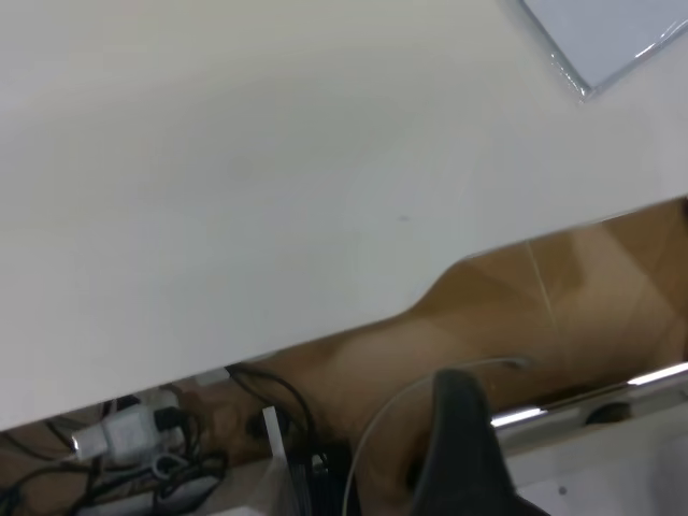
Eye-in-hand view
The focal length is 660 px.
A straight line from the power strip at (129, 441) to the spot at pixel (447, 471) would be 1.428 m long.
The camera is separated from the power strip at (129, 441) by 1.392 m.
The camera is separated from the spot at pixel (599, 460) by 0.857 m.
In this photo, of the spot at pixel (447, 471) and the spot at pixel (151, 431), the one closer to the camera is the spot at pixel (447, 471).
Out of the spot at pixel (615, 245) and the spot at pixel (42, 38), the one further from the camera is the spot at pixel (615, 245).
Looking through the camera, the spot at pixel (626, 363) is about 1.435 m away.
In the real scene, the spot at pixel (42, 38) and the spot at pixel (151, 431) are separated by 1.104 m, point to point.
